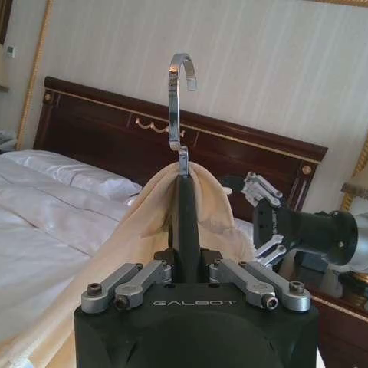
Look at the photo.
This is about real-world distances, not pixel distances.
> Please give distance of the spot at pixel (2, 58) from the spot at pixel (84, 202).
1.73 m
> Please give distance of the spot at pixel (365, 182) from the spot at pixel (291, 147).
0.43 m
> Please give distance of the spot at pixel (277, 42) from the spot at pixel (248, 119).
0.46 m
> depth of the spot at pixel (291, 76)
1.75 m
